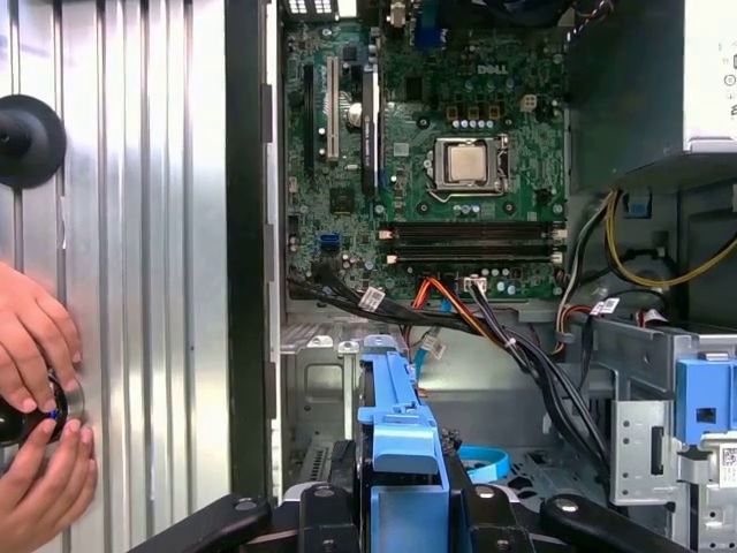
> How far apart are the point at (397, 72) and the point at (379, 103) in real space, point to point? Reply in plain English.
I'd say 8.5 centimetres.
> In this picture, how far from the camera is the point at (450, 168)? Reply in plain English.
Around 39.4 centimetres.
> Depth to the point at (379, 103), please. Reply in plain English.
Estimated at 33.2 centimetres.
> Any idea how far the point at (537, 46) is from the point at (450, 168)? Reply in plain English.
Just about 13.3 centimetres.
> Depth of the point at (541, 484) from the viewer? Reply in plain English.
Close to 36.9 centimetres.
